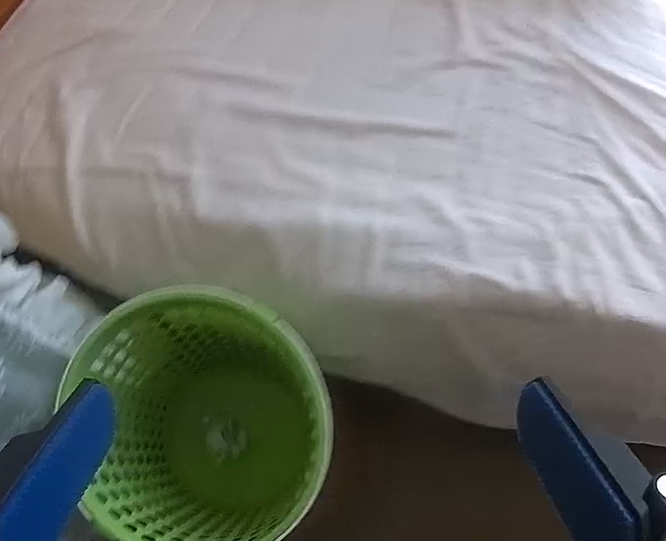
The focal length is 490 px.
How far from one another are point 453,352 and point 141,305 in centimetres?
32.0

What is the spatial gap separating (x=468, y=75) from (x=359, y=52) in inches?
5.81

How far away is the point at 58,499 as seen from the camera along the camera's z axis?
8.2cm

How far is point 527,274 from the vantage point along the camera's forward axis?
0.475m

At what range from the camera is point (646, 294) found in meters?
0.466

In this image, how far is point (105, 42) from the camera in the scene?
2.058ft

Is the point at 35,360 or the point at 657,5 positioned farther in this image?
the point at 657,5

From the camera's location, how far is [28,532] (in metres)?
0.069

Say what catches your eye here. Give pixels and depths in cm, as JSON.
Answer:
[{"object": "basket", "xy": [199, 430], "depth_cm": 61.4}]

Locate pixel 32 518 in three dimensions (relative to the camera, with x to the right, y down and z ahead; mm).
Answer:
(-56, 48, 71)

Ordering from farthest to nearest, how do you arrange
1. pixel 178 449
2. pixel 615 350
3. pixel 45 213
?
pixel 178 449, pixel 45 213, pixel 615 350

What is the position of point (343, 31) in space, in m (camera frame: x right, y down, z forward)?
(0.016, -0.328, 0.625)

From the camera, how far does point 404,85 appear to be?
58.6cm

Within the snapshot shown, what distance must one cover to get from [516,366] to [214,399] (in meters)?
0.384

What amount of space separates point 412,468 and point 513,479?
21.0 centimetres

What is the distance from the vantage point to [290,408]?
0.623m

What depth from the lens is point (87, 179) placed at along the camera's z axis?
1.772ft
